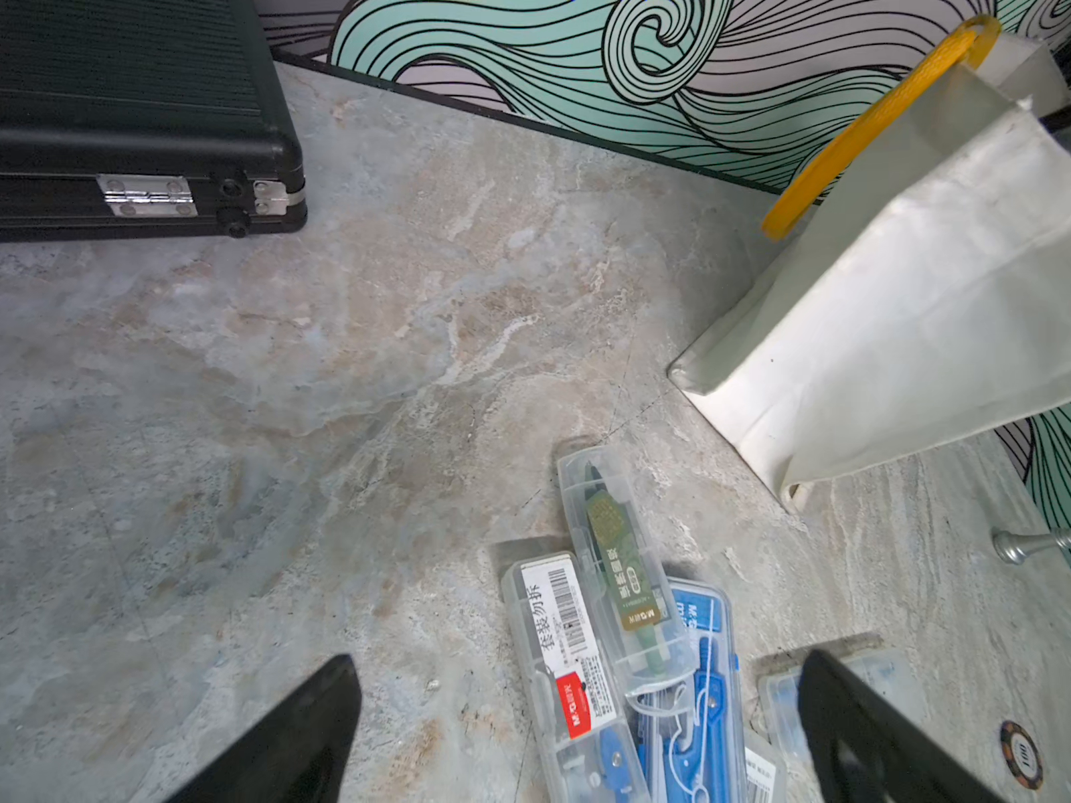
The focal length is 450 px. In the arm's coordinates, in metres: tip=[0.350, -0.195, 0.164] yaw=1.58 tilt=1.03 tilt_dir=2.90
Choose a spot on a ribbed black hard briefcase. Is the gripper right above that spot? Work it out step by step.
Ribbed black hard briefcase: at (122, 129)
Where the gripper would land: (457, 673)
Offset right in the image ≈ -0.187 m
Offset up in the image ≈ 0.203 m
Image right, in the arm's axes = (cos(yaw), sin(yaw)) = (cos(1.58), sin(1.58)) = (-0.009, 1.000)
Image up, in the arm's axes = (-sin(yaw), cos(yaw)) = (-1.000, -0.009)
Move = offset right × image right + offset up × image up = -0.187 × (-0.009, 1.000) + 0.203 × (-1.000, -0.009) = (-0.201, -0.189) m
New position = tip + move = (0.350, -0.195) + (-0.201, -0.189) = (0.149, -0.384) m
Length of the move = √((-0.201)² + (-0.189)²) = 0.276 m
Lined up (within 0.02 m)? 0.276 ≥ 0.02, so no
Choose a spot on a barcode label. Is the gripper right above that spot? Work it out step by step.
Barcode label: at (568, 611)
Where the gripper would land: (457, 673)
Offset right in the image ≈ 0.051 m
Offset up in the image ≈ 0.027 m
Image right, in the arm's axes = (cos(yaw), sin(yaw)) = (cos(1.58), sin(1.58)) = (-0.009, 1.000)
Image up, in the arm's axes = (-sin(yaw), cos(yaw)) = (-1.000, -0.009)
Move = offset right × image right + offset up × image up = 0.051 × (-0.009, 1.000) + 0.027 × (-1.000, -0.009) = (-0.027, 0.051) m
New position = tip + move = (0.350, -0.195) + (-0.027, 0.051) = (0.323, -0.144) m
Length of the move = √((-0.027)² + 0.051²) = 0.058 m
Lined up (within 0.02 m)? 0.058 ≥ 0.02, so no
